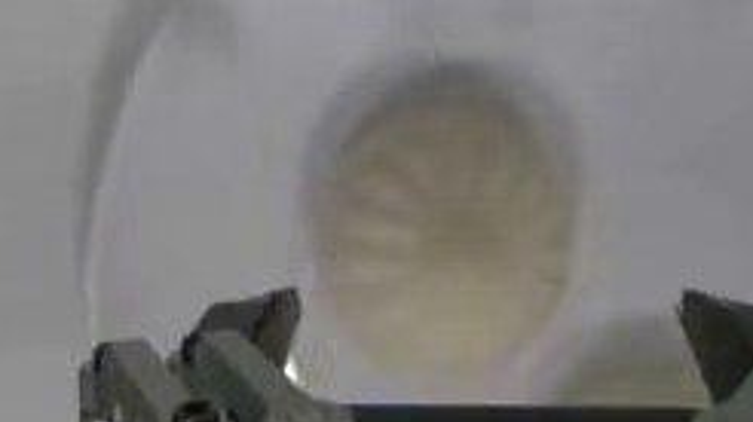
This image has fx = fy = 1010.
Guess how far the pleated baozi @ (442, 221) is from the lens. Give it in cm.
roughly 31.8 cm
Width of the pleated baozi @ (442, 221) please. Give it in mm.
roughly 81 mm
